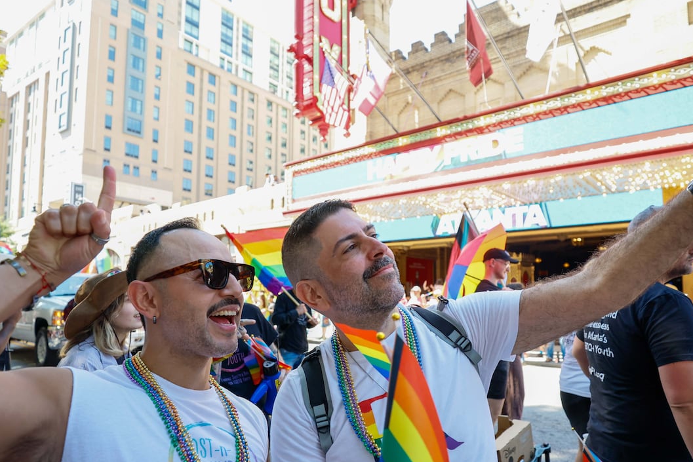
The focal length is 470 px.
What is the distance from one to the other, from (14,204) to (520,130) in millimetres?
78904

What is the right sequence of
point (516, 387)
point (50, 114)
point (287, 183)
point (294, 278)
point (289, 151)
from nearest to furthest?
point (294, 278) → point (516, 387) → point (287, 183) → point (50, 114) → point (289, 151)

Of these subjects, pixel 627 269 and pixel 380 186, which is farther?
pixel 380 186

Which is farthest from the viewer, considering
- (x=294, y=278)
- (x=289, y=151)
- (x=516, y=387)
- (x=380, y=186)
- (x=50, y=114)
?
(x=289, y=151)

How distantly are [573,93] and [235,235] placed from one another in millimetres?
9702

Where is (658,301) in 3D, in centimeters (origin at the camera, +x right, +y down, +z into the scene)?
(157, 36, 229)

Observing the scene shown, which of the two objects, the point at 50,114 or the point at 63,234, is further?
the point at 50,114

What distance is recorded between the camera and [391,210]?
14.7 m

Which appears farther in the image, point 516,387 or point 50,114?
point 50,114

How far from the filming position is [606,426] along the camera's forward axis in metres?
2.52

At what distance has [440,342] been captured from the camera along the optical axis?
1.65 m

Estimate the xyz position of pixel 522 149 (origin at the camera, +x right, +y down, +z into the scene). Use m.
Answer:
(4.52, -2.07, 12.08)

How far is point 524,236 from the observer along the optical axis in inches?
550

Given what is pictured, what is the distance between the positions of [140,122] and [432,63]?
2045 inches

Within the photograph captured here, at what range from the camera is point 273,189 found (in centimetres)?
2076

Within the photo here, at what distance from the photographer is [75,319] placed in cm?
322

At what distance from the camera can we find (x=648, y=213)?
7.60ft

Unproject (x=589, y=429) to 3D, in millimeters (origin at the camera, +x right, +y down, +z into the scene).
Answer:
(1494, 1219, 2762)

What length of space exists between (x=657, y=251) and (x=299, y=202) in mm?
16364

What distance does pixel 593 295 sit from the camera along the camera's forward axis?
156cm

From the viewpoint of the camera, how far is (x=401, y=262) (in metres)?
17.7

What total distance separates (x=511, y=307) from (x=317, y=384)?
736mm

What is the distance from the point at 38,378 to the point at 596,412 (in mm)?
2781
